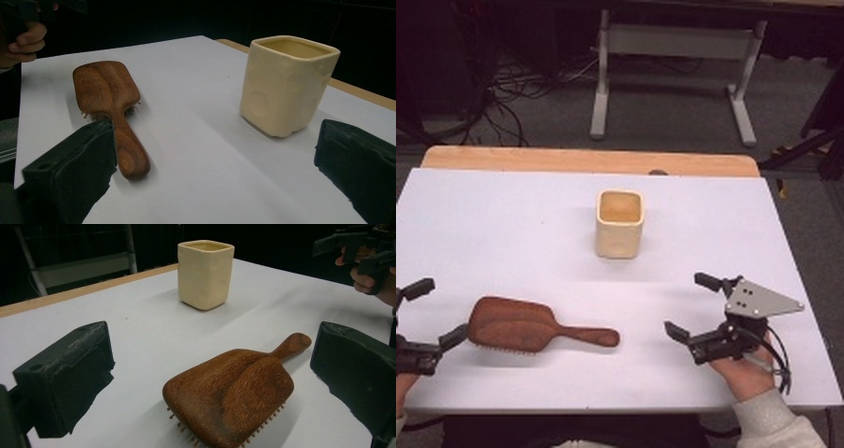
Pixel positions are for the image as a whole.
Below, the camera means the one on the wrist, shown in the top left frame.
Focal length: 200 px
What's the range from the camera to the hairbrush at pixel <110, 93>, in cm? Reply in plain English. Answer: It's about 27.1 centimeters away.
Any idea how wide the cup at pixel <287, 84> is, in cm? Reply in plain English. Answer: The cup at pixel <287, 84>: about 9.8 centimeters.
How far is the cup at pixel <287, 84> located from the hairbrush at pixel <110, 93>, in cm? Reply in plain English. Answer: 22.1 centimeters or so.
